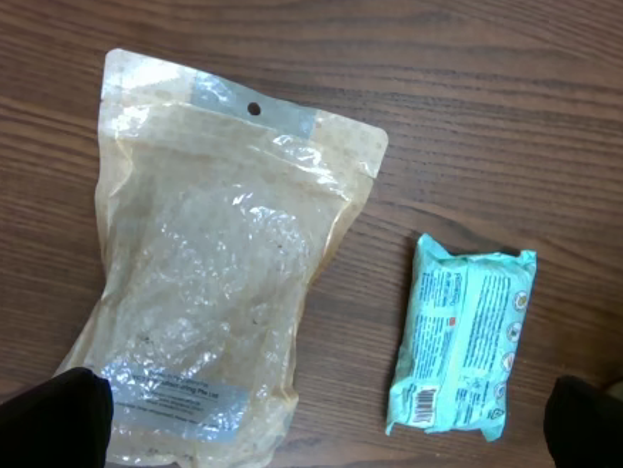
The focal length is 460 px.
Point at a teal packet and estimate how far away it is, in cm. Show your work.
Location: (471, 288)
Edge pixels: (445, 430), (476, 255)
Size in pixels = √((476 - 445)² + (430 - 255)²) = 178 px
True size ≈ 11.6 cm
Depth = focal length × true size / size in pixels = 460 × 11.6 / 178 = 30.0 cm
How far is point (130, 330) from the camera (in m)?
0.242
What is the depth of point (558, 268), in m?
0.312
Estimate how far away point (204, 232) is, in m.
0.244
